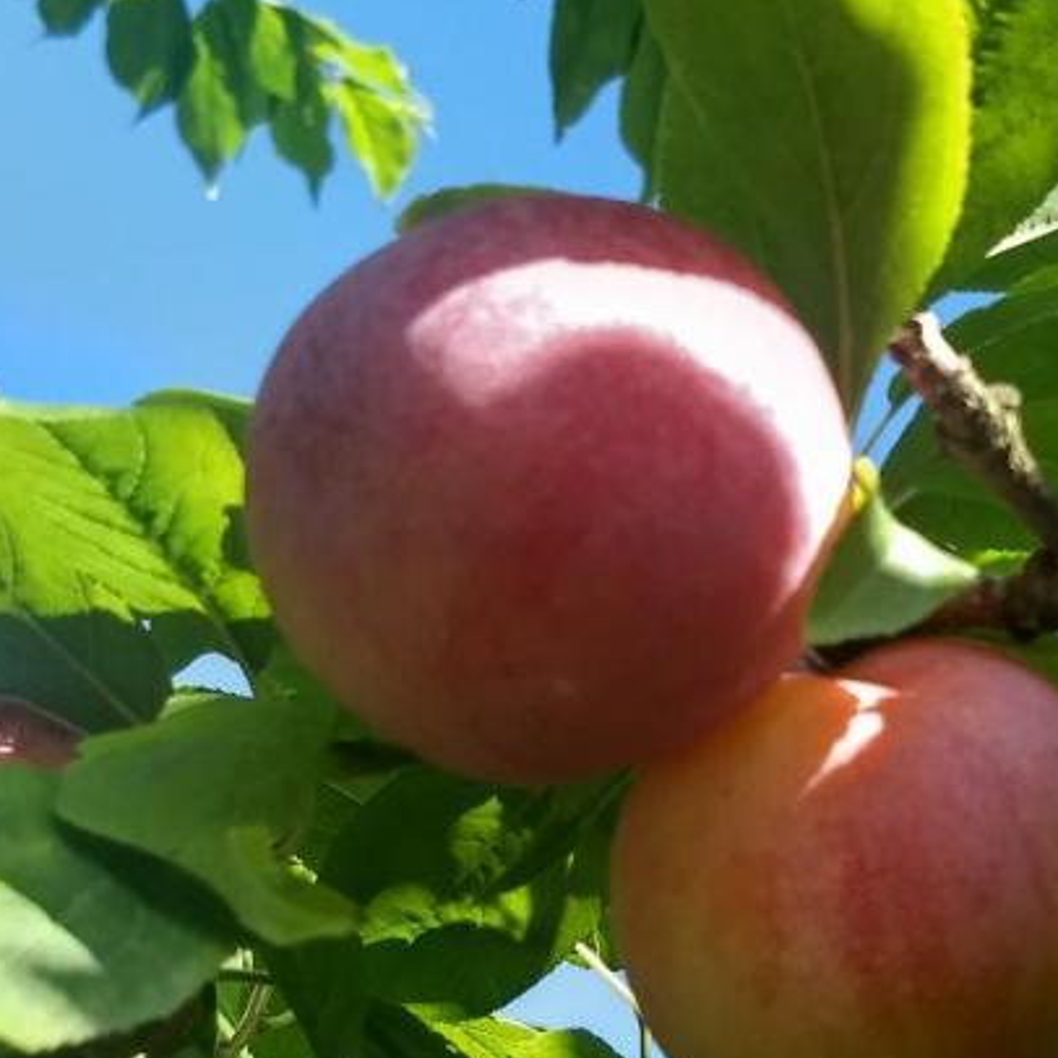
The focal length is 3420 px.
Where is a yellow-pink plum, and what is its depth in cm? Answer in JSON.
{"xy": [548, 488], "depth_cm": 28.6}
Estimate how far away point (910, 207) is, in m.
0.314
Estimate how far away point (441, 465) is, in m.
0.287
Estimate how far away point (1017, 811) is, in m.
0.299
